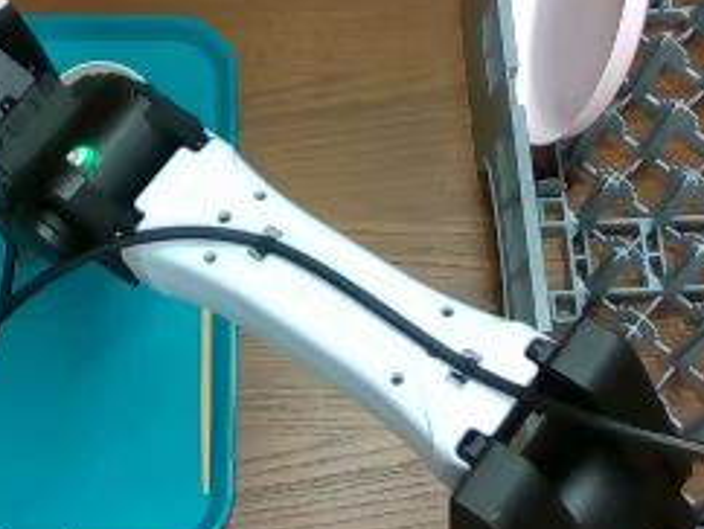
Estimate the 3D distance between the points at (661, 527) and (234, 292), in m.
0.206
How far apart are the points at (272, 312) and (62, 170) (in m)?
0.112
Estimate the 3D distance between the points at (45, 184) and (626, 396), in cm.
25.2
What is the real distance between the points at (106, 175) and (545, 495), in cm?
22.2
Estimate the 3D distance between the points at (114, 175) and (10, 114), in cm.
8.1
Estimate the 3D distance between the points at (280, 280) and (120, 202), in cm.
7.7
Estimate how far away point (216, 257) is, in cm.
54.3
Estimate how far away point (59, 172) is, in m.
0.567
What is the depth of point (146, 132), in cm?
57.0
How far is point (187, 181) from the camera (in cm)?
55.7
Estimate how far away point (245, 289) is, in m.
0.537
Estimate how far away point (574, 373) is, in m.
0.497
